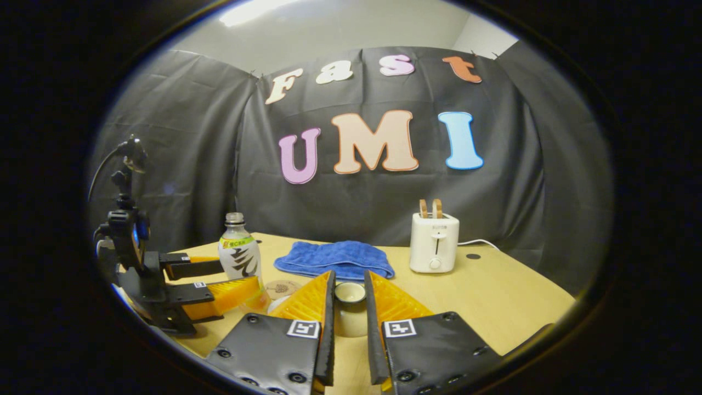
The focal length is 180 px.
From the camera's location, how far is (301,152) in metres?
0.874

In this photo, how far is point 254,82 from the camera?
3.430 ft

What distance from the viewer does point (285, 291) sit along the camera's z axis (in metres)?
0.324

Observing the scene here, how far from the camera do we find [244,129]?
1021 millimetres

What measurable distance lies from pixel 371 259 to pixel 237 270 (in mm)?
360

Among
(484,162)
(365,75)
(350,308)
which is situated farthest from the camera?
(365,75)

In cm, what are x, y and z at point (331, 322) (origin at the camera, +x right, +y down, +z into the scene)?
(-1.1, 7.0, 6.9)

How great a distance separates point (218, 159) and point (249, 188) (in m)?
0.342

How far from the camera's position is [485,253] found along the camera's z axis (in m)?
0.479

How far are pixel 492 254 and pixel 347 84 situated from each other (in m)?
1.171

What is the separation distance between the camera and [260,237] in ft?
2.595

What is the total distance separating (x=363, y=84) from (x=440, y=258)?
39.15 inches

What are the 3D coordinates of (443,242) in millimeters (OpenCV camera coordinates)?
(228, 117, 386)

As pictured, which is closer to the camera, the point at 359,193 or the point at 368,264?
the point at 368,264

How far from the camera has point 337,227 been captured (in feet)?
2.710

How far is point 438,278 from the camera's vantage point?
1.238ft

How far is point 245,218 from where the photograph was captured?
1031 millimetres

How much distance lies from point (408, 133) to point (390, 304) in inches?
30.09

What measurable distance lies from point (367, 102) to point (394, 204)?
0.597m

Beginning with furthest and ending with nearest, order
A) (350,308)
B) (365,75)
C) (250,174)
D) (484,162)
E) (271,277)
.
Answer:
(250,174)
(365,75)
(484,162)
(271,277)
(350,308)

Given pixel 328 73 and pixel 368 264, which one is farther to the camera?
pixel 328 73

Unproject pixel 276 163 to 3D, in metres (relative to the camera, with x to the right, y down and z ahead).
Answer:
(-0.443, -0.256, 0.933)

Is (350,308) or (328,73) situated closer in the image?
(350,308)
